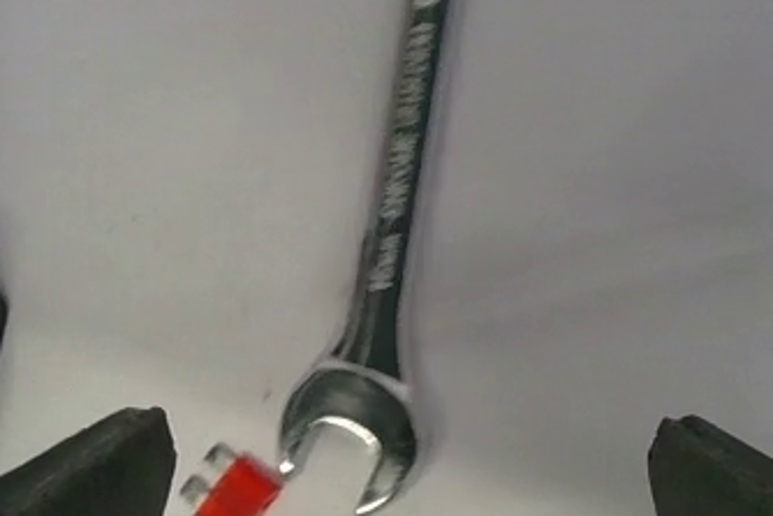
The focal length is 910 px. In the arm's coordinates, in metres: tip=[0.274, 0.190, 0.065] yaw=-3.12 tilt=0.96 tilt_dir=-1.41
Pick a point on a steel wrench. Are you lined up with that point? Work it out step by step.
Steel wrench: at (357, 392)
Spot straight below the gripper: (450, 420)
Gap right in the image ≈ -0.020 m
Gap up in the image ≈ 0.006 m
Image right, in the arm's axes = (cos(yaw), sin(yaw)) = (cos(-3.12), sin(-3.12)) = (-1.000, -0.022)
Image up, in the arm's axes = (-sin(yaw), cos(yaw)) = (0.022, -1.000)
Move = gap right × image right + gap up × image up = -0.020 × (-1.000, -0.022) + 0.006 × (0.022, -1.000) = (0.020, -0.006) m
Target = tip + move = (0.274, 0.190) + (0.020, -0.006) = (0.294, 0.184) m
Distance to move = √(0.020² + (-0.006)²) = 0.021 m
Lined up (within 0.02 m)? 0.021 ≥ 0.02, so no
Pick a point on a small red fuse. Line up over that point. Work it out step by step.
Small red fuse: at (232, 489)
Spot straight below the gripper: (450, 420)
Gap right in the image ≈ -0.050 m
Gap up in the image ≈ -0.016 m
Image right, in the arm's axes = (cos(yaw), sin(yaw)) = (cos(-3.12), sin(-3.12)) = (-1.000, -0.022)
Image up, in the arm's axes = (-sin(yaw), cos(yaw)) = (0.022, -1.000)
Move = gap right × image right + gap up × image up = -0.050 × (-1.000, -0.022) + (-0.016) × (0.022, -1.000) = (0.050, 0.017) m
Target = tip + move = (0.274, 0.190) + (0.050, 0.017) = (0.324, 0.207) m
Distance to move = √(0.050² + 0.017²) = 0.053 m
Lined up already (within 0.02 m)? 0.053 ≥ 0.02, so no
